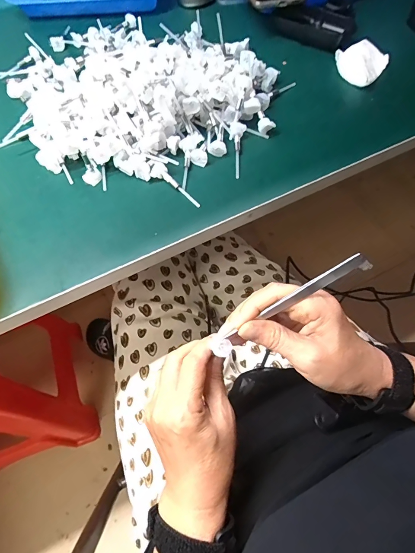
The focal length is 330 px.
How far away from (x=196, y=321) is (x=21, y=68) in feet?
1.412

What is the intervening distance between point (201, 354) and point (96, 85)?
30.4 centimetres

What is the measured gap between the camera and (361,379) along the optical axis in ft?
0.860

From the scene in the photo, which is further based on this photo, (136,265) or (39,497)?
(39,497)

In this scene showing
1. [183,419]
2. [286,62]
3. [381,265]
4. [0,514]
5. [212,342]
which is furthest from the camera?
[381,265]

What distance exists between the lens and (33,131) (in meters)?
0.357

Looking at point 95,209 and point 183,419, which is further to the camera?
point 95,209

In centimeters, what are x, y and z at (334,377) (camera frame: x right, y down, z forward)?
(9.8, 7.8, 25.5)

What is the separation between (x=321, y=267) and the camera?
43.66 inches

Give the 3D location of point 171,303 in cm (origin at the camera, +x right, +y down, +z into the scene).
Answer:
(-5.1, 3.8, 47.4)

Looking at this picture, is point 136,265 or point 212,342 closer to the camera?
point 212,342

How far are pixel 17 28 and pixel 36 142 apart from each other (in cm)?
30.5

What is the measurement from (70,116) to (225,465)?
374 mm

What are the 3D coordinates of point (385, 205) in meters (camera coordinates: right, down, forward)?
(0.615, -0.246, 1.137)

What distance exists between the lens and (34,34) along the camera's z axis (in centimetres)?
50.7

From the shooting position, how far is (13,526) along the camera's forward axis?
0.807m

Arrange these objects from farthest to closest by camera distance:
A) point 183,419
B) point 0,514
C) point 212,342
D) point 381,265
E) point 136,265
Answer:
1. point 381,265
2. point 0,514
3. point 136,265
4. point 212,342
5. point 183,419

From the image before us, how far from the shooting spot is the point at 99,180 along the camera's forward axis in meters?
0.357

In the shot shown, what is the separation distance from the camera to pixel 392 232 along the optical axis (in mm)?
1130

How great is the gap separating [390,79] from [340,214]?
0.761 m

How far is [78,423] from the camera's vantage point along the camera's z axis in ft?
2.698

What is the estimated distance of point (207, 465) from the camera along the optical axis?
0.814ft

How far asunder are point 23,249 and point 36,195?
0.068 metres
